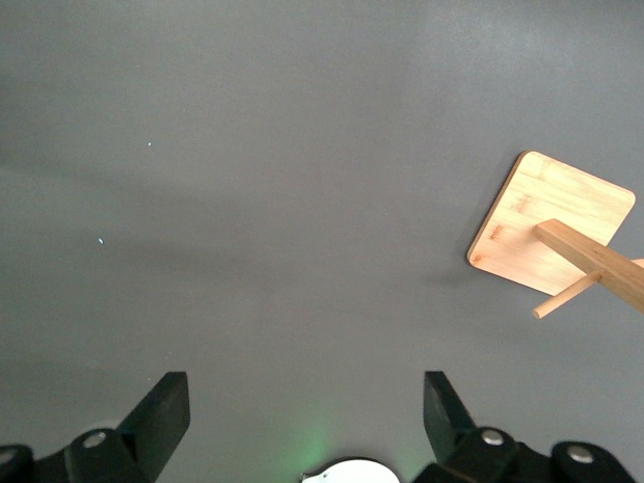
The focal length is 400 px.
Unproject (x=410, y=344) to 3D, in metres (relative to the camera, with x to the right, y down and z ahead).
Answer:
(0.129, 0.150, 0.583)

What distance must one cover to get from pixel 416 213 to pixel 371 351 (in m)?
0.215

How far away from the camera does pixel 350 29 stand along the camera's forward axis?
17.75 inches

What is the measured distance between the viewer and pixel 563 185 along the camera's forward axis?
0.490 metres

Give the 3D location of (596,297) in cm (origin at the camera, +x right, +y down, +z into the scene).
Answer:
(38.5, 7.9, 55.4)

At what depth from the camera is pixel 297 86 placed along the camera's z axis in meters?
0.472

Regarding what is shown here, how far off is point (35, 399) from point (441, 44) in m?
0.768

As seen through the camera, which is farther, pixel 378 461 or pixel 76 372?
pixel 378 461

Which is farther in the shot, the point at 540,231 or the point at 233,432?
the point at 233,432

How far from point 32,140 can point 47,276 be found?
185 millimetres

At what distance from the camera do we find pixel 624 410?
61.6cm

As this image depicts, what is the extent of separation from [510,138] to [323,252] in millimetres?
273

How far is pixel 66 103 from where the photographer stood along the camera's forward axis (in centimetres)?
48.1

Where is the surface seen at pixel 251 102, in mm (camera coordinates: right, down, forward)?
(-83, -165, 478)

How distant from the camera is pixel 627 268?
1.198 ft

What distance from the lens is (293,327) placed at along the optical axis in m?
0.577

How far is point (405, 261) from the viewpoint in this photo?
1.775ft

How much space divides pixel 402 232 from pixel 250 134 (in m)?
0.229

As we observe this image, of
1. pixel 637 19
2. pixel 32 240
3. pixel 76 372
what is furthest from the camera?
pixel 76 372

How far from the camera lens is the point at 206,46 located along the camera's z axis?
45.9 centimetres

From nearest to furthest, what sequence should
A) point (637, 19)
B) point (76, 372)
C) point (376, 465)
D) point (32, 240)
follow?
point (637, 19) < point (32, 240) < point (76, 372) < point (376, 465)

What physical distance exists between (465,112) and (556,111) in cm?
10.8

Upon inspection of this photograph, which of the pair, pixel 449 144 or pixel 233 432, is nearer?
pixel 449 144
